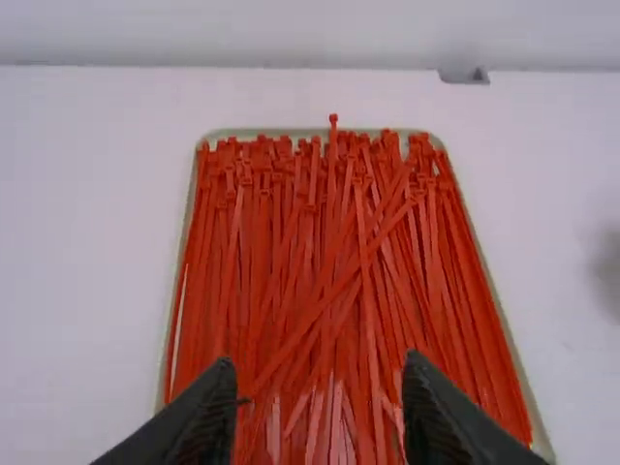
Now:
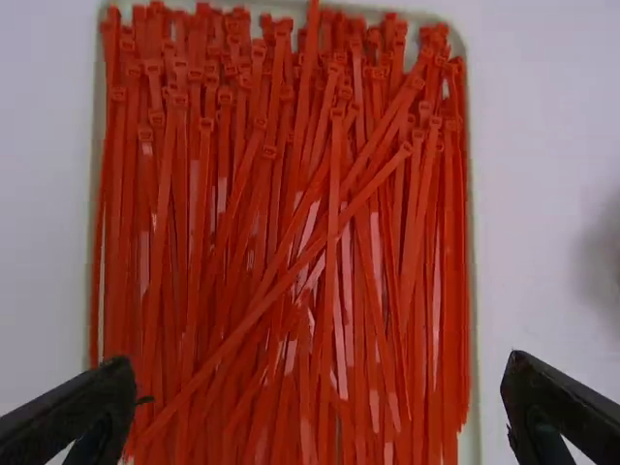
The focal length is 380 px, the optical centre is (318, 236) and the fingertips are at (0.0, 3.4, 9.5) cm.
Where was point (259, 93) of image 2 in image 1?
[300, 176]
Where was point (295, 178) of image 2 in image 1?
[330, 224]
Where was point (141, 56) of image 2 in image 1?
[221, 166]
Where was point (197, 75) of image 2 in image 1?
[257, 169]
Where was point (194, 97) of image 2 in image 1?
[256, 181]
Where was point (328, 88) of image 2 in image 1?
[348, 168]
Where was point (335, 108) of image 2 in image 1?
[355, 177]
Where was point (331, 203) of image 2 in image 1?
[360, 236]
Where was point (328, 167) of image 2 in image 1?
[355, 214]
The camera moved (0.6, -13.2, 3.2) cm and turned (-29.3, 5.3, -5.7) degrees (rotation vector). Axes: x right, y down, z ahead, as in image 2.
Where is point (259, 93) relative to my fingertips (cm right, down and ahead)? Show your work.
Same point in image 1: (300, 176)
Lens distortion: small
Corrected for the turn = (300, 176) rotated by (29.3, -5.3, 5.7) degrees = (274, -70)
Disparity in y = -70 - 93 = -163 px
Pixels from centre = -70 - 236 = -306 px
Depth = (focal length * move down - pixels from centre * move ahead) / disparity = (380 * (-13.2) - (-306) * 3.2) / (-163) = (-5016 - (-979.2)) / (-163) = -4036.8 / (-163) = 24.8 cm
Right of the camera = (x - centre x) * depth / focal length = (259 - 318) * 24.8 / 380 = -3.9 cm
Down from the camera = (y - centre y) * depth / focal length = (93 - 236) * 24.8 / 380 = -9.3 cm
Offset = (right, down, depth) - fingertips = (-3.9, -9.3, 24.8) - (0.0, 3.4, 9.5) = (-3.9, -12.7, 15.3) cm
If I closed now, would that point be between the fingertips? no
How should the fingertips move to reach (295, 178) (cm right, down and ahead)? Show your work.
Same point in image 1: (330, 224)
Lens distortion: small
Corrected for the turn = (330, 224) rotated by (29.3, -5.3, 5.7) degrees = (305, 6)
Disparity in y = 6 - 178 = -172 px
Pixels from centre = 6 - 236 = -230 px
Depth = (focal length * move down - pixels from centre * move ahead) / disparity = (380 * (-13.2) - (-230) * 3.2) / (-172) = (-5016 - (-736)) / (-172) = -4280 / (-172) = 24.9 cm
Right of the camera = (x - centre x) * depth / focal length = (295 - 318) * 24.9 / 380 = -1.5 cm
Down from the camera = (y - centre y) * depth / focal length = (178 - 236) * 24.9 / 380 = -3.8 cm
Offset = (right, down, depth) - fingertips = (-1.5, -3.8, 24.9) - (0.0, 3.4, 9.5) = (-1.5, -7.2, 15.4) cm
If I closed now, would that point be between the fingertips? no
